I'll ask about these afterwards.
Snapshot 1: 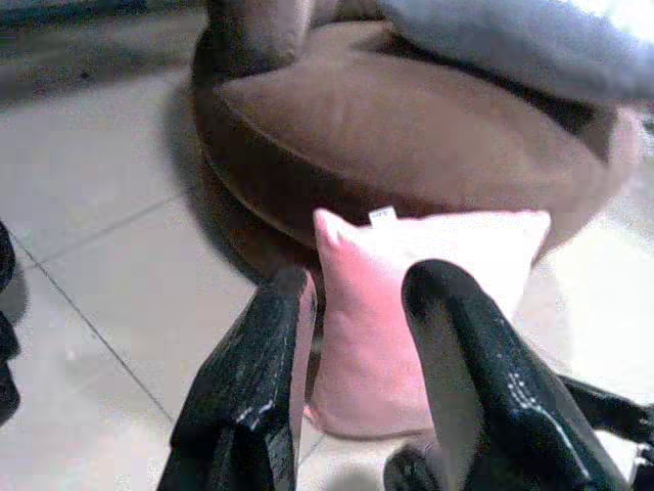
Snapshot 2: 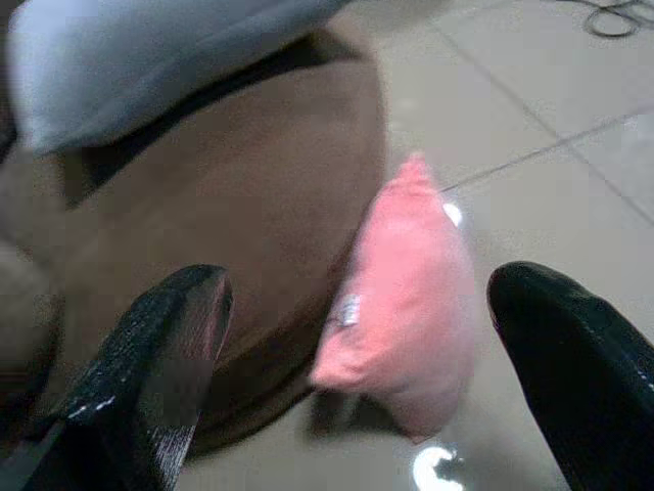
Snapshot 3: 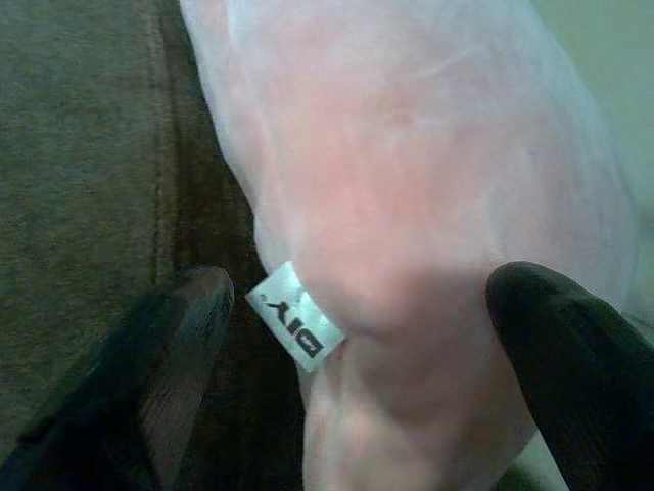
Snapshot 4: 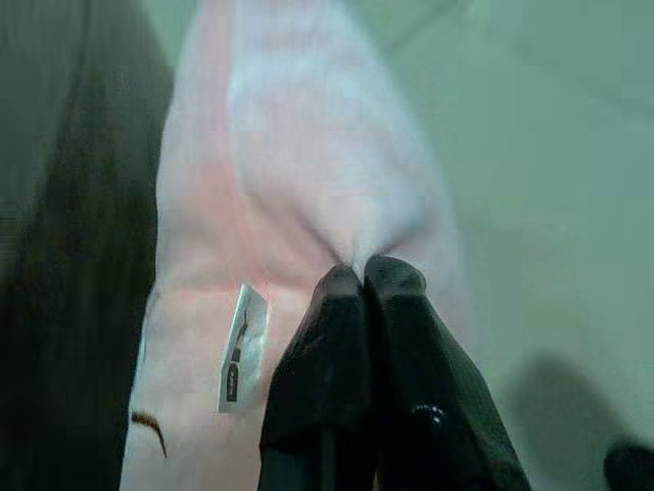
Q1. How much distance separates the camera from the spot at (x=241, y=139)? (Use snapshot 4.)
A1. About 5.2 inches.

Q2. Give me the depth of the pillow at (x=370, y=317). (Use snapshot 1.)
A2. About 18.8 inches.

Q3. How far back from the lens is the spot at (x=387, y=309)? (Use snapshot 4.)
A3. About 2.8 inches.

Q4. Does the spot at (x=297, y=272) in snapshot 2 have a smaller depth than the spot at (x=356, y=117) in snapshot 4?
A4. No.

